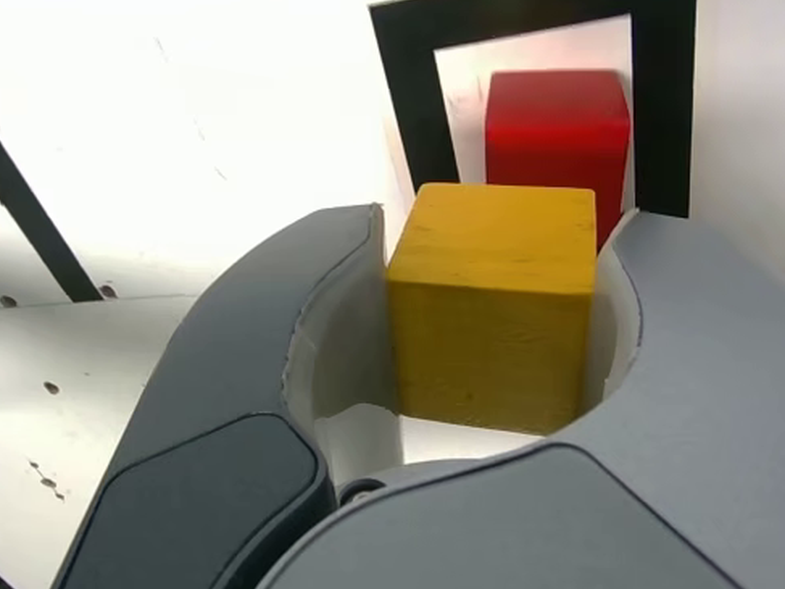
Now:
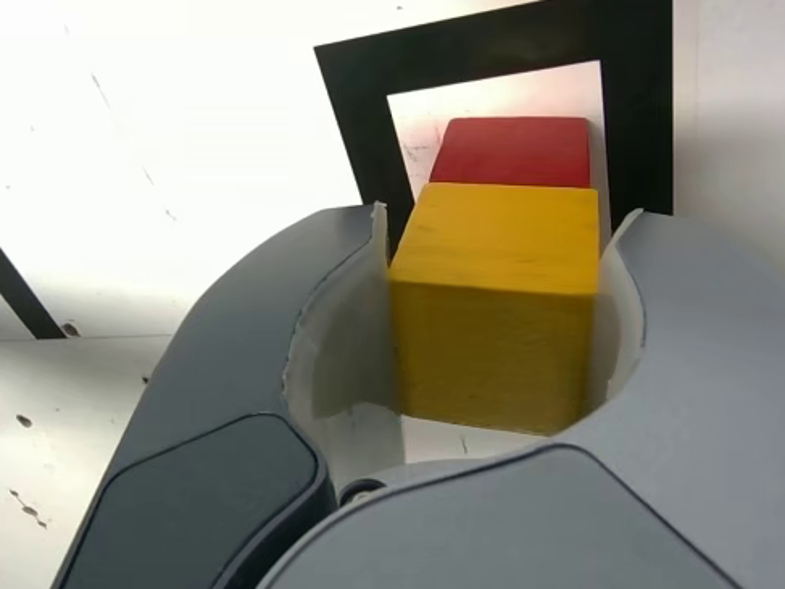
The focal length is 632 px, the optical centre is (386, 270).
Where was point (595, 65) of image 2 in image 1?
[626, 19]
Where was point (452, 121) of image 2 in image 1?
[493, 75]
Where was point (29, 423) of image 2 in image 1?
[56, 390]
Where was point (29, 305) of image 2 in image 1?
[68, 268]
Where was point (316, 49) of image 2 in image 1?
[370, 7]
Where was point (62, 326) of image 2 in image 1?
[99, 288]
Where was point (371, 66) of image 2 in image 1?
[420, 25]
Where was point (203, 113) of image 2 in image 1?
[258, 71]
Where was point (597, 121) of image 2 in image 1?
[627, 74]
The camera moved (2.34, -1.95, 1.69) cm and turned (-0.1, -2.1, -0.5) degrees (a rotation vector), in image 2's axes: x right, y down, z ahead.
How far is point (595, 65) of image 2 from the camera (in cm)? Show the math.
In image 1: (626, 19)
Lens distortion: small
Corrected for the turn = (626, 19) rotated by (0.1, 2.1, 0.5) degrees = (655, 16)
Shift in x = 655 − 595 = 60 px
Pixels from centre = 655 − 386 = 269 px
Depth = (focal length × move right − pixels from centre × move ahead) / shift = (632 × 2.34 − 269 × 1.69) / 60 = (1478.88 − 454.61) / 60 = 1024.27 / 60 = 17.1 cm
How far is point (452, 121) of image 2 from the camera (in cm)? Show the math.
In image 1: (493, 75)
Lens distortion: small
Corrected for the turn = (493, 75) rotated by (0.1, 2.1, 0.5) degrees = (519, 73)
Shift in x = 519 − 452 = 67 px
Pixels from centre = 519 − 386 = 133 px
Depth = (focal length × move right − pixels from centre × move ahead) / shift = (632 × 2.34 − 133 × 1.69) / 67 = (1478.88 − 224.77) / 67 = 1254.11 / 67 = 18.7 cm
